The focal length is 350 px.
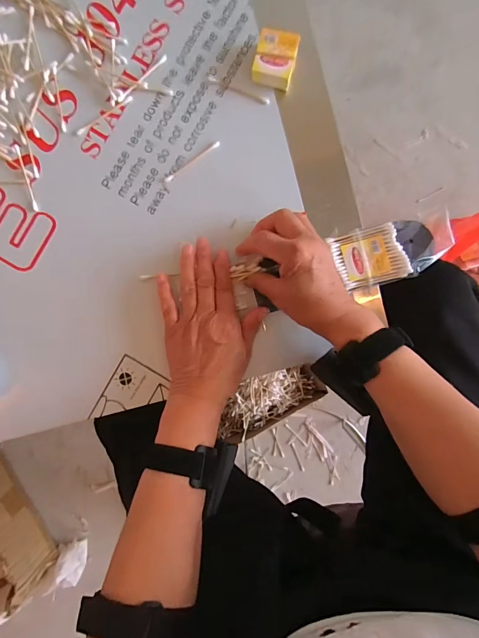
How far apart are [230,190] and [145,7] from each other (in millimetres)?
222

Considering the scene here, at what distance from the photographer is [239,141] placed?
383mm

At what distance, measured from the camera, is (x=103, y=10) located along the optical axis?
38.5cm

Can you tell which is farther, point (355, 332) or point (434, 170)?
point (434, 170)

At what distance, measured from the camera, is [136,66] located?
386 millimetres

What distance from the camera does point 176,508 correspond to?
0.291 m

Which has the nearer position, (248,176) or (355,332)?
(355,332)

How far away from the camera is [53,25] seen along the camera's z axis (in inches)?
14.94

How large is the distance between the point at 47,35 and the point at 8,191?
6.77 inches

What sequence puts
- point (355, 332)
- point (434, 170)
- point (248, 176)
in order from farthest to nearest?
point (434, 170) → point (248, 176) → point (355, 332)

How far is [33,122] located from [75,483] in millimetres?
748

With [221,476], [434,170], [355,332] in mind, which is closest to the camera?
[355,332]

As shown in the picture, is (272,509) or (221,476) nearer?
(221,476)

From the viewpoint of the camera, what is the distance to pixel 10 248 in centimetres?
38.6

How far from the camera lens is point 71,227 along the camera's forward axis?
1.272 feet

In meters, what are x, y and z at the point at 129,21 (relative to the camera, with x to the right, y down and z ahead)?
(-0.120, -0.326, 0.386)

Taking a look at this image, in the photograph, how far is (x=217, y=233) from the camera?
0.382 metres

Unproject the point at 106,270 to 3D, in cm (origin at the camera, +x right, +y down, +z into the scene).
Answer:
(-14.7, -5.4, 39.1)

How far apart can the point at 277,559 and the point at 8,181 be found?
0.514 meters

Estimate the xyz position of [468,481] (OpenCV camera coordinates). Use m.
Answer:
(0.159, 0.113, 0.245)

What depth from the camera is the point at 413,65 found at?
85.6 centimetres

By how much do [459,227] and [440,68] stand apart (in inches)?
21.95

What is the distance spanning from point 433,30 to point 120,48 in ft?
2.798
